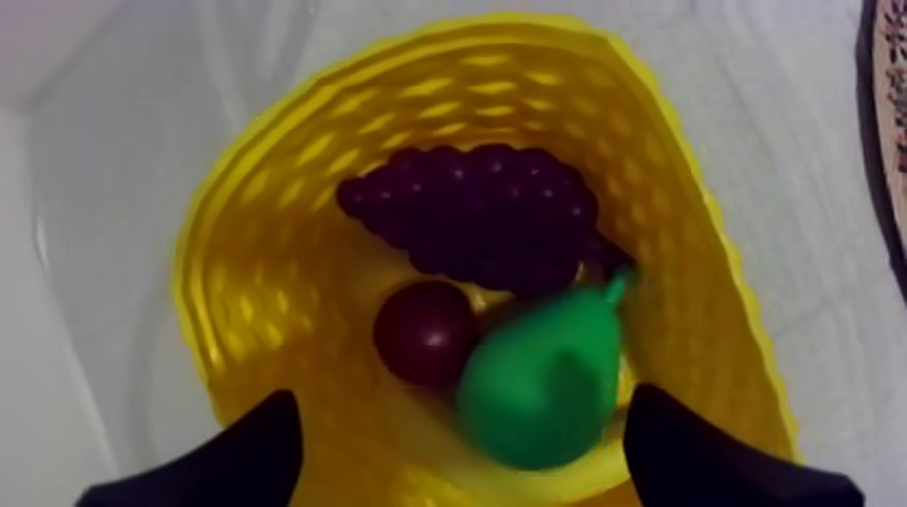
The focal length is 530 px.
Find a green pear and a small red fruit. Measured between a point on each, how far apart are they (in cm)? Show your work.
Green pear: pixel (540, 386), depth ≈ 20.8 cm
Small red fruit: pixel (423, 333), depth ≈ 22.7 cm
Difference across the image ≈ 5.3 cm
Depth difference = 22.7 − 20.8 = 1.9 cm
Distance = √(difference across the image² + depth difference²) = √(5.3² + 1.9²) = 5.6 cm
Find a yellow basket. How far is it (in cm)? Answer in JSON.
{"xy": [270, 243], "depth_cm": 21.5}
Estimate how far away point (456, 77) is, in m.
0.19
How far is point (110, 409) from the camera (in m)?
0.34
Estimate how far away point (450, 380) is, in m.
0.23
